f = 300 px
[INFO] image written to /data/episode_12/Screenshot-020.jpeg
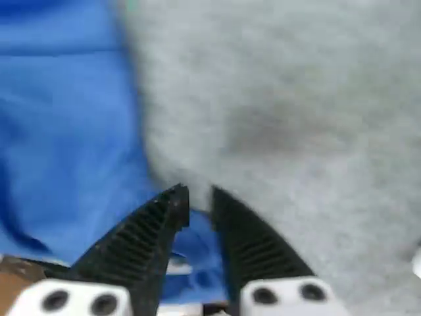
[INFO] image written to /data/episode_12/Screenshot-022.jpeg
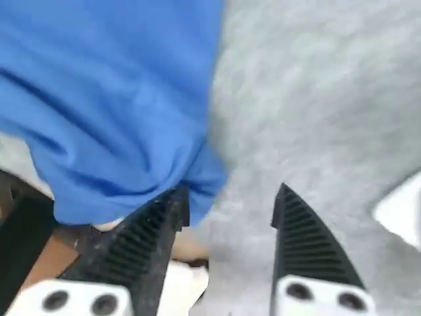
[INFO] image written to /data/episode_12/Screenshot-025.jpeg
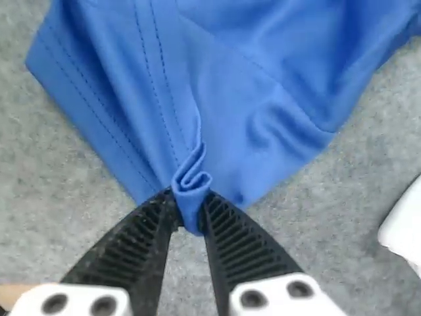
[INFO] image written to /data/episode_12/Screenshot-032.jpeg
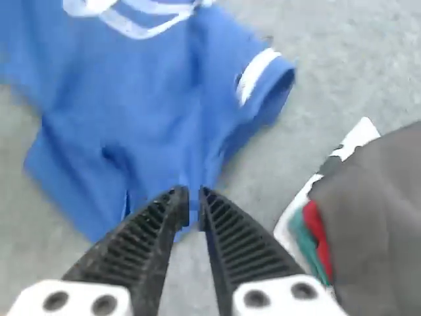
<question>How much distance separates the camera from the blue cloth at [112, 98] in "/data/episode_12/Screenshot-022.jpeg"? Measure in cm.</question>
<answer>17.1</answer>
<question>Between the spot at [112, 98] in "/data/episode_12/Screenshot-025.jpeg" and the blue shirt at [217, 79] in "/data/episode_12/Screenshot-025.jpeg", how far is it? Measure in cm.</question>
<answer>5.1</answer>
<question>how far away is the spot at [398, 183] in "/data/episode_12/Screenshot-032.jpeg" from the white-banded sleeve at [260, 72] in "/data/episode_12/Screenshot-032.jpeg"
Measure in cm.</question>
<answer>12.7</answer>
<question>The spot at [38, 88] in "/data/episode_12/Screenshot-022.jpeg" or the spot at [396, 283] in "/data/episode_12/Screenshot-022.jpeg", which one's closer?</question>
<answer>spot at [38, 88] in "/data/episode_12/Screenshot-022.jpeg"</answer>
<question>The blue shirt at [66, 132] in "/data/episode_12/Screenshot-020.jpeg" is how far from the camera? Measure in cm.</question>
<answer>14.2</answer>
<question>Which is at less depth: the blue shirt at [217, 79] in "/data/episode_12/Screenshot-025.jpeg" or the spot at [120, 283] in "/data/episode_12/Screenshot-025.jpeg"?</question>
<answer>spot at [120, 283] in "/data/episode_12/Screenshot-025.jpeg"</answer>
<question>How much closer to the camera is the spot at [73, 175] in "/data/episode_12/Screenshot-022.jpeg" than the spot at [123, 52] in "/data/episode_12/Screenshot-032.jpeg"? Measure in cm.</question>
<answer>3.4</answer>
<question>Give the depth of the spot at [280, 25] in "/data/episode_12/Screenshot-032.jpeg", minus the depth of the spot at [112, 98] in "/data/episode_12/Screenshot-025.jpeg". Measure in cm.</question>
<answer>11.4</answer>
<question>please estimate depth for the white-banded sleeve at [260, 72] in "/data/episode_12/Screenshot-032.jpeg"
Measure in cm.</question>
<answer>22.8</answer>
